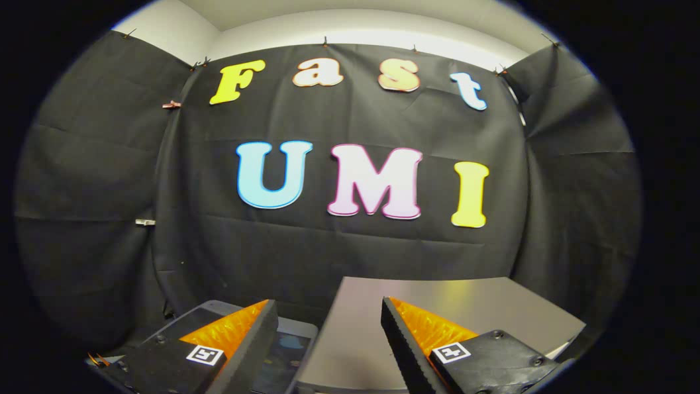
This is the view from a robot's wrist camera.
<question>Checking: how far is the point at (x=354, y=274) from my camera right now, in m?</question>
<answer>About 0.804 m.</answer>
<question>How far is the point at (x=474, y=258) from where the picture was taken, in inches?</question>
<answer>30.5 in from the camera.</answer>
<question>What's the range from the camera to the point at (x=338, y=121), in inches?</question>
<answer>Roughly 33.7 in from the viewpoint.</answer>
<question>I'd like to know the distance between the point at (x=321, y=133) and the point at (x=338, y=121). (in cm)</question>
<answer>They're about 9.1 cm apart.</answer>
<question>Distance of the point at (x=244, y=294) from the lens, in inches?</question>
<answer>It's 30.7 in away.</answer>
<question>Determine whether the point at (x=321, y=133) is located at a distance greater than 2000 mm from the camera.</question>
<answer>No</answer>
